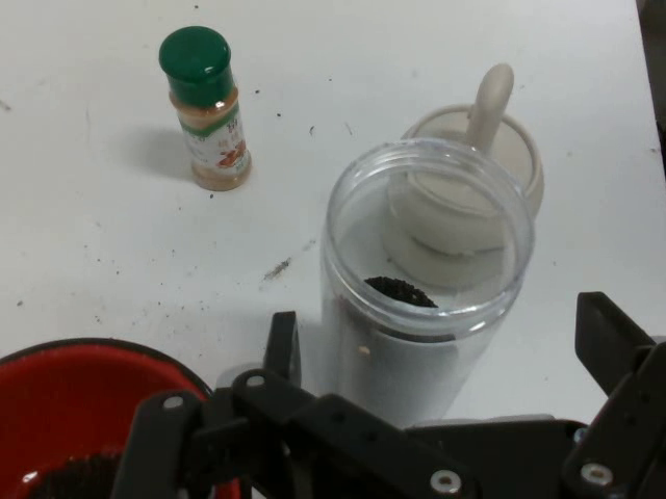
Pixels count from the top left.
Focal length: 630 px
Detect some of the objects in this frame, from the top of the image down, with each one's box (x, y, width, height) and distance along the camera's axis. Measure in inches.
- spice bottle: [159, 26, 92, 165], 12.6 in
- white pestle: [464, 63, 50, 91], 10.8 in
- red bowl: [0, 339, 211, 160], 11.8 in

